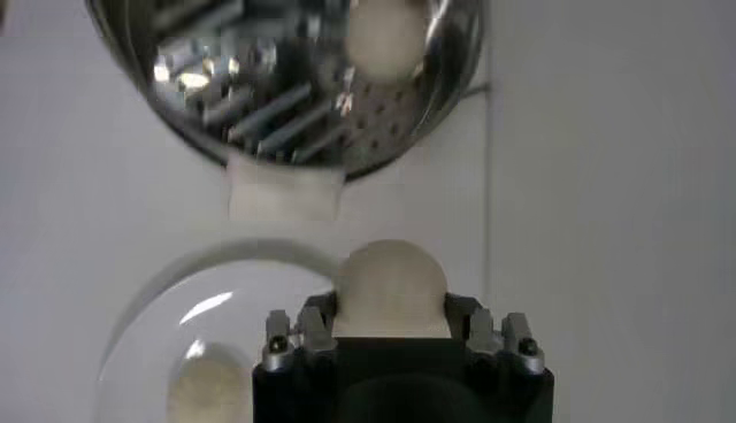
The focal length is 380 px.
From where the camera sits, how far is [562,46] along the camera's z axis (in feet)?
1.44

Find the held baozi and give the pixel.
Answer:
[388, 287]

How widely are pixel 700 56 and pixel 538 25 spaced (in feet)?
0.74

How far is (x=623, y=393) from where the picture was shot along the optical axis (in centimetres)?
32.4

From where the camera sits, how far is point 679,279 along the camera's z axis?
11.49 inches

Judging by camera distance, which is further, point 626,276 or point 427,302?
point 626,276

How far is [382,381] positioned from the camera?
13.3 cm

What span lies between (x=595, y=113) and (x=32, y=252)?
0.62 m

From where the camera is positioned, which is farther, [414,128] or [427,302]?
[414,128]

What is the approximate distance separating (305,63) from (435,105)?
13.3cm

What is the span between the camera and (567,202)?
40.9 cm

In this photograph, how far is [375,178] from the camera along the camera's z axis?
1.723ft

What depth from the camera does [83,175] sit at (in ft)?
1.42

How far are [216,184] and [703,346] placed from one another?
494 millimetres

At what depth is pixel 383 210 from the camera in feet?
1.72

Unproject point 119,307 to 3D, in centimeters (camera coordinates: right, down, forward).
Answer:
(-28.9, 10.8, 42.6)

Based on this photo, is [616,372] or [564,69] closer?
[616,372]

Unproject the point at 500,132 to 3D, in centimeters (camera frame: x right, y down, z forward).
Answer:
(18.3, -11.5, 53.6)
